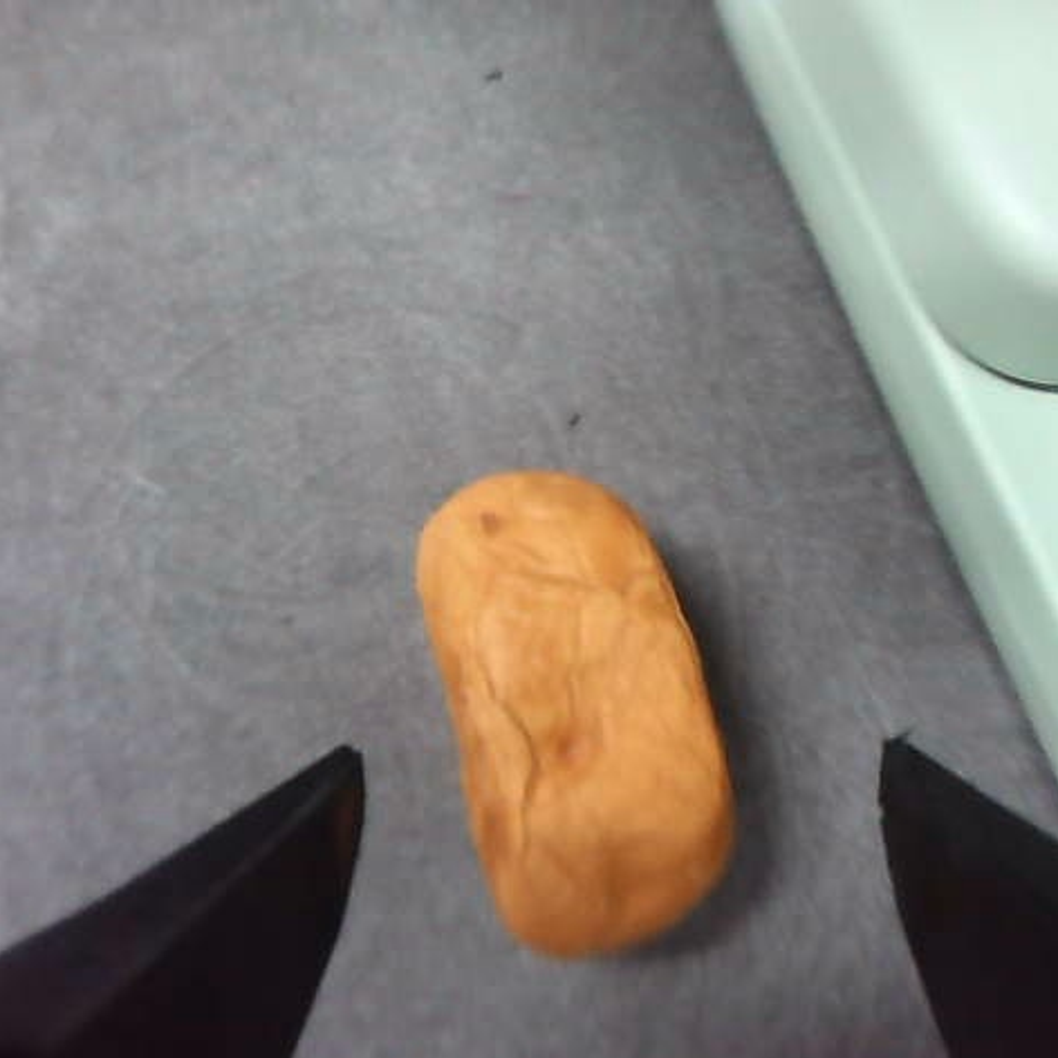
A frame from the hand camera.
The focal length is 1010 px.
Q1. Along whichever side is longest, how long is the potato at (574, 709)?
A1. 8.9 cm.

Q2. narrower than 1.9 cm, the potato at (574, 709)? Yes or no?
A2. No.

Q3. What depth does the camera see the potato at (574, 709) at?
A3. 17.5 cm.

